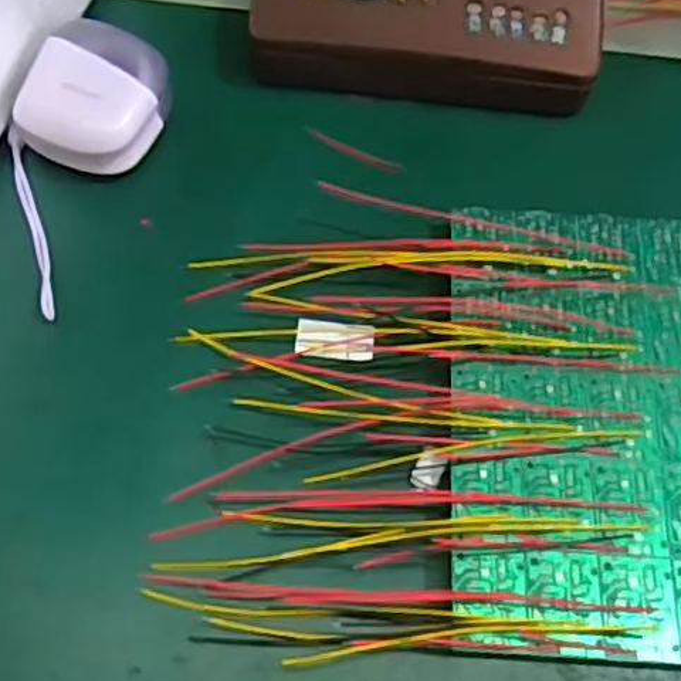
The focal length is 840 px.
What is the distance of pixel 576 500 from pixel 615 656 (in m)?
0.054

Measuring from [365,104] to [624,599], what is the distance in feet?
0.778

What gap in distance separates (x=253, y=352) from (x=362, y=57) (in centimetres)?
14.4

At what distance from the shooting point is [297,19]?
370 millimetres

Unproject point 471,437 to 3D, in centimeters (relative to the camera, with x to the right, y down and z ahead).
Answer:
(4.8, 3.6, 30.8)

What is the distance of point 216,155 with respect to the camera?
14.75 inches

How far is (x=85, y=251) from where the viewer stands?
0.346 meters

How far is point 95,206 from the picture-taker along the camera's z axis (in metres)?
0.358

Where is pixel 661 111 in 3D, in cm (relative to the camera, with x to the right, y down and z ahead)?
(15.0, -10.7, 40.1)

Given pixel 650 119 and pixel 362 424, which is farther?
pixel 650 119

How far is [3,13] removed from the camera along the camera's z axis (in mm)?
331

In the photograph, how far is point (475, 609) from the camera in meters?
0.281

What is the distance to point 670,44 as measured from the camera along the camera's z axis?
1.345ft

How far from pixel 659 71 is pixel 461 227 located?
0.142 meters

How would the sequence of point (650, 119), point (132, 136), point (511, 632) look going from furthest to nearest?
point (650, 119) > point (132, 136) > point (511, 632)

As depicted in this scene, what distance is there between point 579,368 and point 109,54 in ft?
0.747

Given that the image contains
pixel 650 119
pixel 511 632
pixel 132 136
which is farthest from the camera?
pixel 650 119

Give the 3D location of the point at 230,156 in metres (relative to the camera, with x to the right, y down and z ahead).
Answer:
(-0.048, -0.081, 0.374)

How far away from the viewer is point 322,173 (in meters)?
0.375

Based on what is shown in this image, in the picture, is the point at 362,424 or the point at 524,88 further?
the point at 524,88

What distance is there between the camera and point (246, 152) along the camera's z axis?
376 millimetres

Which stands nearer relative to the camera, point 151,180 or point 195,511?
point 195,511

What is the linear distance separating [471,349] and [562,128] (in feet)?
0.433
